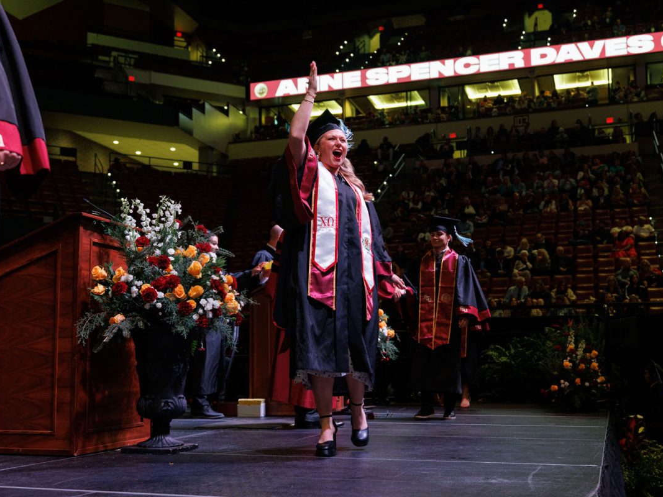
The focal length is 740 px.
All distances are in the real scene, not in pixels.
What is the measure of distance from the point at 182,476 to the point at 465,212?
44.6ft

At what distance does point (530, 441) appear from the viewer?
4.07 m

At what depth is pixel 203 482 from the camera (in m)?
2.74

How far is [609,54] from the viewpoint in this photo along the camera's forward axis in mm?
21973

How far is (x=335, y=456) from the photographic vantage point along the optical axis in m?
3.51

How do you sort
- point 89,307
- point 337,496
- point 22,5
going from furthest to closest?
point 22,5 > point 89,307 > point 337,496

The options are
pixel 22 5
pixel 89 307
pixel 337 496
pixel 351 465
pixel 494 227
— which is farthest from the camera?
pixel 22 5

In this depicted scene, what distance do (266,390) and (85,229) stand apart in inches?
124

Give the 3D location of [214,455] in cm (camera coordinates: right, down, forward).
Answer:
(-57, 100, 358)

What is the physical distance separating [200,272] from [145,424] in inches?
40.1

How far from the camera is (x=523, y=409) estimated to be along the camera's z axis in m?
7.02

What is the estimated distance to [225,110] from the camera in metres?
26.1

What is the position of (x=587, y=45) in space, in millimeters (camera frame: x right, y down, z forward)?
(7785, -6170, 22313)

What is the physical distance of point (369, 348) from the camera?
3780mm

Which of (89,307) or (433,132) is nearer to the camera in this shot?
(89,307)

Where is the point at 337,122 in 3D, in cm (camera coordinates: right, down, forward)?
(3, -68, 398)

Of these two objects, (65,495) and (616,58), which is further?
(616,58)

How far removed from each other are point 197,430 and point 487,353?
4.63m

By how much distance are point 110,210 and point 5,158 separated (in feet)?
60.2

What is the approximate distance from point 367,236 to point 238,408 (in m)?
3.19

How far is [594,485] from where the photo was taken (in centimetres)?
253

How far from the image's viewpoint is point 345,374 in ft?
11.9
